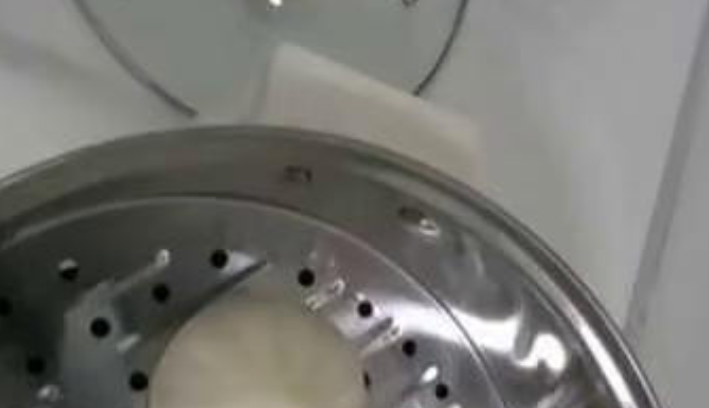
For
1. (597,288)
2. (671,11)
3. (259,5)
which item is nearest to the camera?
(259,5)

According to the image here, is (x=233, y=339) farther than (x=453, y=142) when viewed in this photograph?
No

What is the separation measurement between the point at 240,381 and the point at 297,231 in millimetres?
73

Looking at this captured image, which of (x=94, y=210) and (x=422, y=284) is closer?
(x=94, y=210)

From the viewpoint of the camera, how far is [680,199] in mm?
565

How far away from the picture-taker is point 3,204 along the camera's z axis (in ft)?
0.55

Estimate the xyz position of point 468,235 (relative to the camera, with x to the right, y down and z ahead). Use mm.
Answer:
(35, 10, 227)

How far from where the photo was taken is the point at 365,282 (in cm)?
27.3

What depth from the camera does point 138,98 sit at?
392mm

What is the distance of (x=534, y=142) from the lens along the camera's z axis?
51.9 centimetres

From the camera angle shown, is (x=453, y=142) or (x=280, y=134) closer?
(x=280, y=134)

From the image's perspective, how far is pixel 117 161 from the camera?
0.17 m

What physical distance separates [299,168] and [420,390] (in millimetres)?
118

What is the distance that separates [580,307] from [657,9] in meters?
0.44

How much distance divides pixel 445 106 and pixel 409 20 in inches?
2.44

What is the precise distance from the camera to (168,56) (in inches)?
15.89

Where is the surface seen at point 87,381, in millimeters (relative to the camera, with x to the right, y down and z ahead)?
(-91, 60, 221)

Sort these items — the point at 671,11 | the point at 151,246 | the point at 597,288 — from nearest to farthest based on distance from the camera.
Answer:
the point at 151,246
the point at 597,288
the point at 671,11

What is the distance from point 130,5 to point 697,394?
430mm

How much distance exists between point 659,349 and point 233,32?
0.36 m

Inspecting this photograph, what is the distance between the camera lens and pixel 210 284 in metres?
0.25

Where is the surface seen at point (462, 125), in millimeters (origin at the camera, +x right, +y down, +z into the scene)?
(35, -26, 249)

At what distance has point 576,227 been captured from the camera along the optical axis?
525 millimetres
